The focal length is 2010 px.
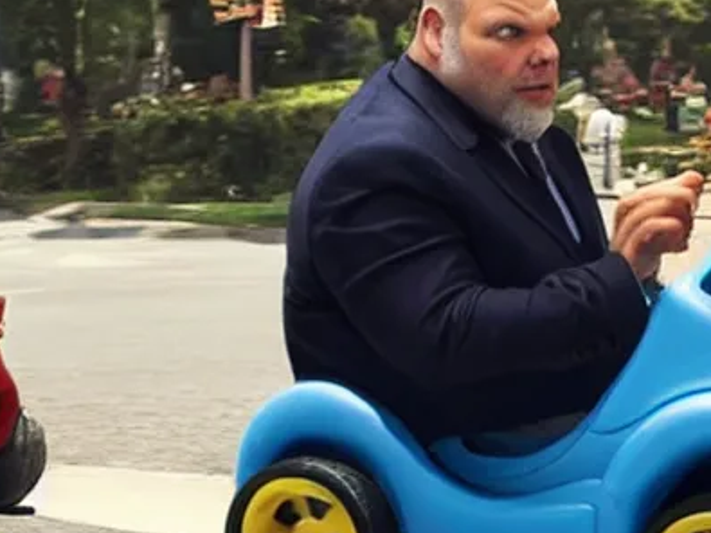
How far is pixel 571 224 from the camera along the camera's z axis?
5.20 metres

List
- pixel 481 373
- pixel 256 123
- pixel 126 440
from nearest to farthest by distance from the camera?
pixel 481 373 < pixel 126 440 < pixel 256 123

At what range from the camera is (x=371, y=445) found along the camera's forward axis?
4940 millimetres

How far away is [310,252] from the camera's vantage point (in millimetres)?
4976

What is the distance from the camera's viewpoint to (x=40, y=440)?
6.64m

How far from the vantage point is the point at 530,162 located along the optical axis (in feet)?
17.1

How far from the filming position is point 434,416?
4.93 metres

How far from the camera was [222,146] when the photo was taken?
30.0 m

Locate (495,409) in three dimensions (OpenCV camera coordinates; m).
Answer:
(0.34, 0.35, 4.87)

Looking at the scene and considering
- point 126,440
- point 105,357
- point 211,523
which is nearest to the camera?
point 211,523

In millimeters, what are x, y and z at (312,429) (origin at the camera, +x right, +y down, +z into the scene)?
(-109, 409, 5044)

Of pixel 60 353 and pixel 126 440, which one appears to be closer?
pixel 126 440

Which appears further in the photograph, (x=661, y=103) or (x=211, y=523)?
(x=661, y=103)

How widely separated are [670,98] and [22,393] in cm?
4143

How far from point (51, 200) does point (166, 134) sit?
2.07 metres

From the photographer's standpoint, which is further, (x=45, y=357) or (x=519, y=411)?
(x=45, y=357)

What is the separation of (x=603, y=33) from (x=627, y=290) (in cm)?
5594

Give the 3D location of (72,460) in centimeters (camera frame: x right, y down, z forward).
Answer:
(-114, 78, 816)

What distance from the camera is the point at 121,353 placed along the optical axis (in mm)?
11982

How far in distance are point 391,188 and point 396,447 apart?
637 mm

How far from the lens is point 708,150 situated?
117ft

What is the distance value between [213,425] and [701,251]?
36.4 feet

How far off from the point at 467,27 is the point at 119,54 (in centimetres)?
3991
